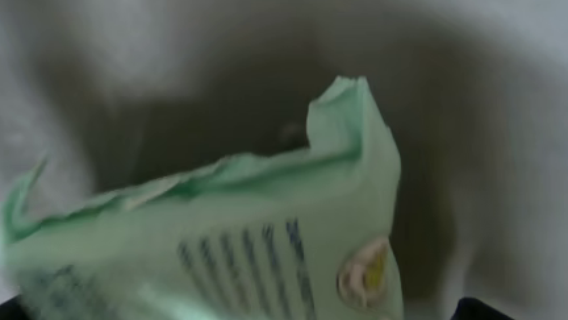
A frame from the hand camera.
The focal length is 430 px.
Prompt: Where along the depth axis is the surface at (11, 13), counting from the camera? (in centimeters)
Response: around 8.4 cm

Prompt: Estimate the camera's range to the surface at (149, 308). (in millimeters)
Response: around 71 mm

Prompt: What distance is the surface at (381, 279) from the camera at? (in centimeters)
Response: around 7.5 cm

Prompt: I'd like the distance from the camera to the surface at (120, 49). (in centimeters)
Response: around 8.7 cm

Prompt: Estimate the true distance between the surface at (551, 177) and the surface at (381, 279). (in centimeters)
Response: around 5.0 cm

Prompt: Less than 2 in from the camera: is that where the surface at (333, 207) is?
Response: no

